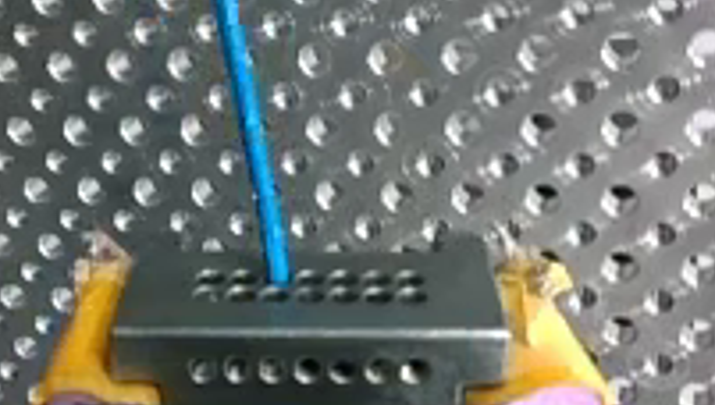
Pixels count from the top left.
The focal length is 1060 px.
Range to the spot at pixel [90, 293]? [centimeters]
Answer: Close to 12.8 centimeters.
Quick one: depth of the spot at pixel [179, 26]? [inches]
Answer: Maybe 11.9 inches.
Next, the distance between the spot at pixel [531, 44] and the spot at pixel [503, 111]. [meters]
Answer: approx 0.020 meters
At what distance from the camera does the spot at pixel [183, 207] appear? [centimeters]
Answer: I'd say 32.6 centimeters.
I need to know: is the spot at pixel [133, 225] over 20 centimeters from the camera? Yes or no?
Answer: Yes.
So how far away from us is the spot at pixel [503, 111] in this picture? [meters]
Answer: It's about 0.285 meters away.
